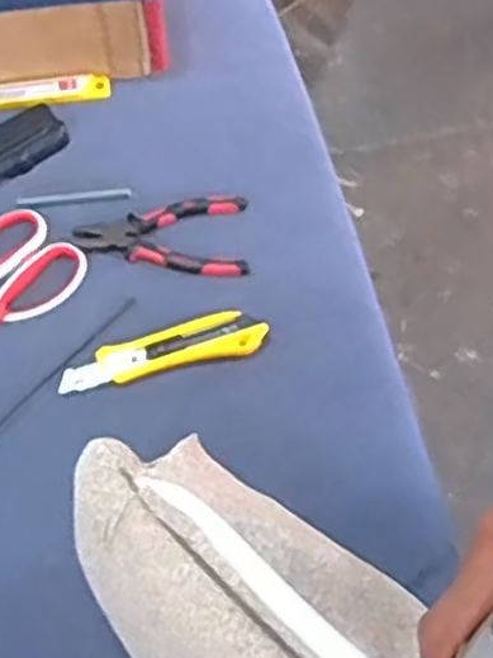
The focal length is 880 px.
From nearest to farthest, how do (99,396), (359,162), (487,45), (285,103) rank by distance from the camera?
(99,396)
(285,103)
(359,162)
(487,45)

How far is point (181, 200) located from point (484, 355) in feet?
3.01

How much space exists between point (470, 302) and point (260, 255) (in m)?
0.93

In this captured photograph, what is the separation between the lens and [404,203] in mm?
1694

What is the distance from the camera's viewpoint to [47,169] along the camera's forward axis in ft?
2.70

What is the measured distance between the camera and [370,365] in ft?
2.41

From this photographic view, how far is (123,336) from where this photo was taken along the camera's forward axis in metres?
0.75

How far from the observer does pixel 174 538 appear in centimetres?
48.6

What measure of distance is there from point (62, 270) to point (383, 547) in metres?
0.36

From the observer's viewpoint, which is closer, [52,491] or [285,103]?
[52,491]

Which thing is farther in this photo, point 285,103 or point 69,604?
point 285,103

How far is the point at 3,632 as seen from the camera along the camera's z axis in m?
0.67

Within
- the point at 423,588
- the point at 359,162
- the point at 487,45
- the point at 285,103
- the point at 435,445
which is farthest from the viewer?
the point at 487,45

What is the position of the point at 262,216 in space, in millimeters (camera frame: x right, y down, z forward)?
(15, -102, 794)

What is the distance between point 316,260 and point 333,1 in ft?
4.52

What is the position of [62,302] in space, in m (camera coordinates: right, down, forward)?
(-0.157, -0.023, 0.763)

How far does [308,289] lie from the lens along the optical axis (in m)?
0.76

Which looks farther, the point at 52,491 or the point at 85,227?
the point at 85,227

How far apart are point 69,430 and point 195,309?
0.474 feet

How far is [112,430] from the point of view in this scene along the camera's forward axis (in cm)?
71.9

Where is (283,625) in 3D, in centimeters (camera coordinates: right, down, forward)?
(1.9, 15.4, 46.5)

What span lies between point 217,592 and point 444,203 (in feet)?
4.41

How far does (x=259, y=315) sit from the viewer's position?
753mm
